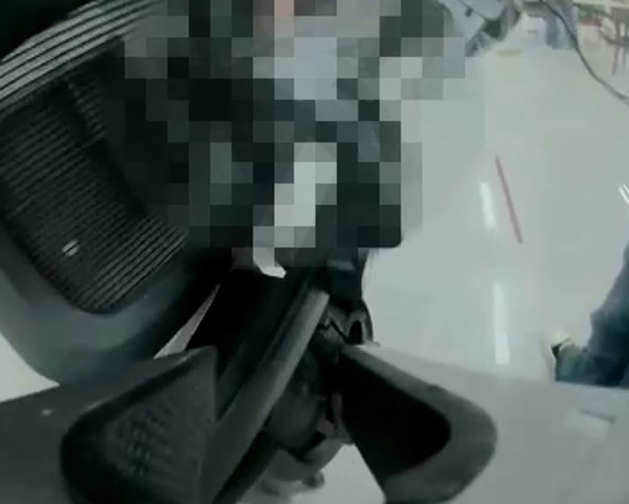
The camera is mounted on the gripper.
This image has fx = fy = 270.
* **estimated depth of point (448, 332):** 109.4 cm
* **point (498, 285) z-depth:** 114.5 cm
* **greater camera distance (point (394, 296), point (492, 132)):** point (492, 132)
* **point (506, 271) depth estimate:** 116.6 cm
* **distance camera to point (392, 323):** 115.8 cm
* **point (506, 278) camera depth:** 114.7 cm
